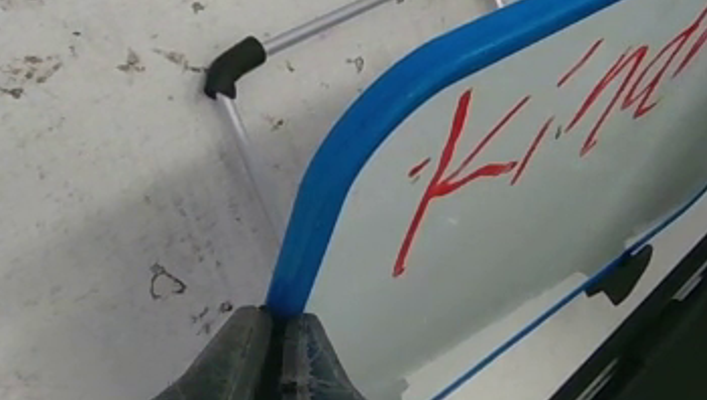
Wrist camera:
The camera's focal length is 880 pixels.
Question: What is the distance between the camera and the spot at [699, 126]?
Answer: About 26.7 cm.

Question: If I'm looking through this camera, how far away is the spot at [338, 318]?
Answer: About 16.0 cm.

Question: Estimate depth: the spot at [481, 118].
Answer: About 14.0 cm.

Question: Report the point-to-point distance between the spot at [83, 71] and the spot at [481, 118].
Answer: About 17.0 cm.

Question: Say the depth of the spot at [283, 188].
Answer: About 31.7 cm.

